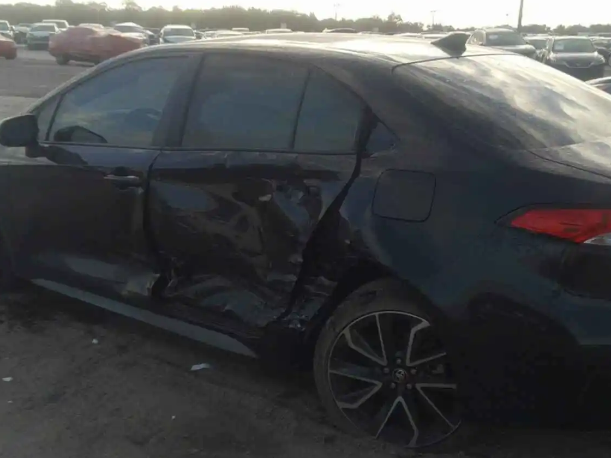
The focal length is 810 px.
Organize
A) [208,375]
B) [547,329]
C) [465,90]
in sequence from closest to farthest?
1. [547,329]
2. [465,90]
3. [208,375]

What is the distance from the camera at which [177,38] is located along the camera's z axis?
32.3m

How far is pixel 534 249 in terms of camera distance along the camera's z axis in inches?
110

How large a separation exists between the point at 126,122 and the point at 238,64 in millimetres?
760

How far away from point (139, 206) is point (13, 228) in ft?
3.87

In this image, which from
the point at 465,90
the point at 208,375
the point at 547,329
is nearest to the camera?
the point at 547,329

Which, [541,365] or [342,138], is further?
[342,138]

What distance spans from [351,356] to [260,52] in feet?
4.87

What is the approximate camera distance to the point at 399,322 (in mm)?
3202

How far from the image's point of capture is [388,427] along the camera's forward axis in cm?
334

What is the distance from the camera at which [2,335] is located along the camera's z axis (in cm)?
459

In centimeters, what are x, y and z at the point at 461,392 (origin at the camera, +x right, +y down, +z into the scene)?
(60, 63, 307)

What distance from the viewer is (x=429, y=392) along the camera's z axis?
10.6 feet

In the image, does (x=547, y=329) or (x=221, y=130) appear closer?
(x=547, y=329)

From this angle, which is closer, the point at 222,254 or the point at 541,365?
the point at 541,365

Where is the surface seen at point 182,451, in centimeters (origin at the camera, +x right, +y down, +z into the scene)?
(-51, 92, 340)

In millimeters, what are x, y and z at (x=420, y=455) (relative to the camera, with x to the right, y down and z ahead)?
(471, 928, 3305)

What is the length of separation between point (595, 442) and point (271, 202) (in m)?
1.71

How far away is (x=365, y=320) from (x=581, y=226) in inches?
38.0

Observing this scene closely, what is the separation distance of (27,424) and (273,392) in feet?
3.59

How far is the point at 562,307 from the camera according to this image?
2.77 metres

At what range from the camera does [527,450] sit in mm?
3332

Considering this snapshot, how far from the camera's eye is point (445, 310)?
9.82ft
